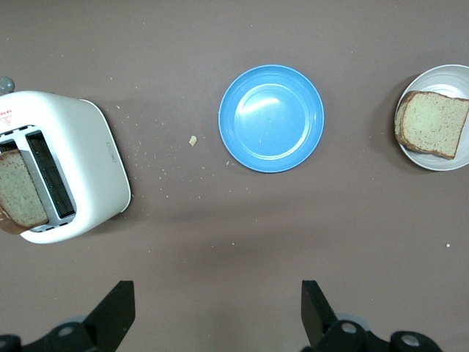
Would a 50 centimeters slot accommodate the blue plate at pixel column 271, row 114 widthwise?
yes
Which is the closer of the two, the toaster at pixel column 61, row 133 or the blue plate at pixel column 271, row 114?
toaster
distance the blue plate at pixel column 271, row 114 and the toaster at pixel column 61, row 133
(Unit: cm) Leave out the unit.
35.2
